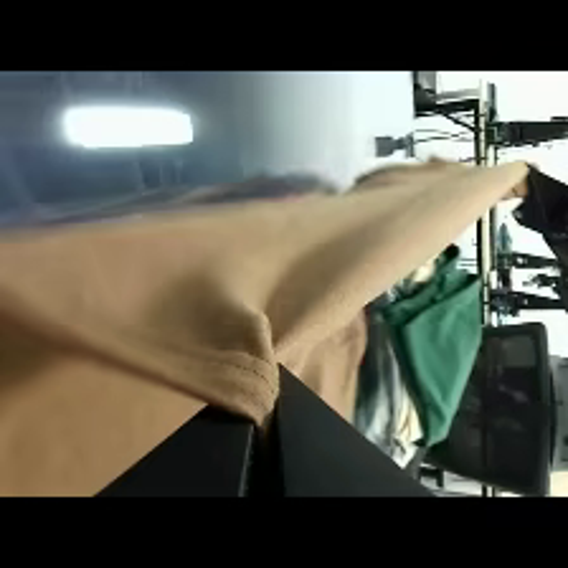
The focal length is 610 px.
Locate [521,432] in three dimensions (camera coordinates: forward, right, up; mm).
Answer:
(1723, 725, -392)

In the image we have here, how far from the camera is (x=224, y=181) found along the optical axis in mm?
478

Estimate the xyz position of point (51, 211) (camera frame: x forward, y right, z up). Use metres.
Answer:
(0.316, -0.111, 0.043)

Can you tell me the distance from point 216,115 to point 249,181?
2.80 inches

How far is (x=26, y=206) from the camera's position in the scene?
0.302 metres

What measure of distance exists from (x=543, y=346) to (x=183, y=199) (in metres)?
1.561

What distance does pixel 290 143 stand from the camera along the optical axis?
59.3cm

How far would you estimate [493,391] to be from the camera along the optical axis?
1758 millimetres

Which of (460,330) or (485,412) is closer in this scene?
(460,330)

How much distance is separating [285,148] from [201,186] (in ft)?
0.528

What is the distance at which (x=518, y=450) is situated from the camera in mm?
1725

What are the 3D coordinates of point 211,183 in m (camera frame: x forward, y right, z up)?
(0.460, -0.040, 0.083)

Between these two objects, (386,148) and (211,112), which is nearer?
(211,112)

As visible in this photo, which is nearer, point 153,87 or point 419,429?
point 153,87

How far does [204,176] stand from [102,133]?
11.2 centimetres

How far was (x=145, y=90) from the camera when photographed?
0.384 metres

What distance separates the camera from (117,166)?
1.187ft

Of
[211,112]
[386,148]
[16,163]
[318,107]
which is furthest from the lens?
[386,148]

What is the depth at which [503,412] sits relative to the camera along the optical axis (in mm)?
1746

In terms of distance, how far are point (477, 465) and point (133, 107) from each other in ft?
5.536

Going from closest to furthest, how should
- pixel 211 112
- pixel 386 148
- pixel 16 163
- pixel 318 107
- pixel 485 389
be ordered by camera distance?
pixel 16 163, pixel 211 112, pixel 318 107, pixel 386 148, pixel 485 389

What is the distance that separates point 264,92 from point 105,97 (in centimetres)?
21.9

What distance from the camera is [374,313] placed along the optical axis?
0.921 m
